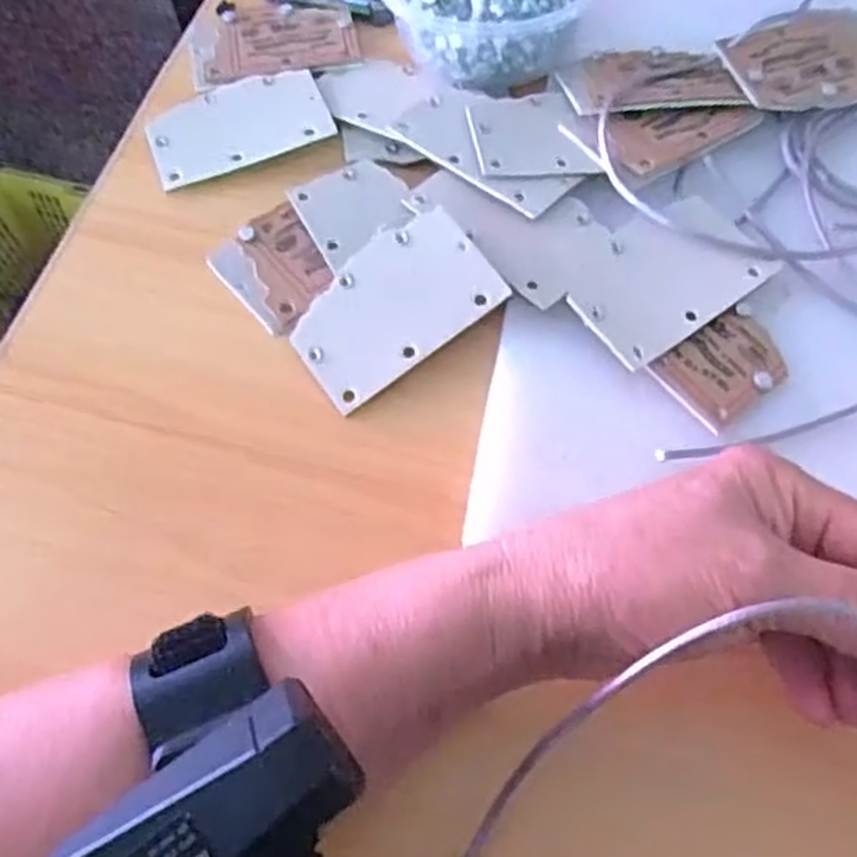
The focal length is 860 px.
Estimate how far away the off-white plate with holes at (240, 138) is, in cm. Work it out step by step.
Edge pixels: (152, 155), (322, 96)
True size: about 8.7 cm
Size in the image = sqrt((322 - 152)^2 + (155 - 96)^2) = 180 px
Distance = focal length * true size / size in the image = 860 * 8.7 / 180 = 41.6 cm
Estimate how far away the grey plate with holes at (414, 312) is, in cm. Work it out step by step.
Edge pixels: (305, 367), (474, 244)
True size: about 8.6 cm
Size in the image = sqrt((474 - 305)^2 + (367 - 244)^2) = 209 px
Distance = focal length * true size / size in the image = 860 * 8.6 / 209 = 35.4 cm
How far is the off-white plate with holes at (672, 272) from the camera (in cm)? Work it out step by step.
Edge pixels: (586, 327), (732, 224)
True size: about 7.4 cm
Size in the image = sqrt((732 - 586)^2 + (327 - 224)^2) = 179 px
Distance = focal length * true size / size in the image = 860 * 7.4 / 179 = 35.6 cm
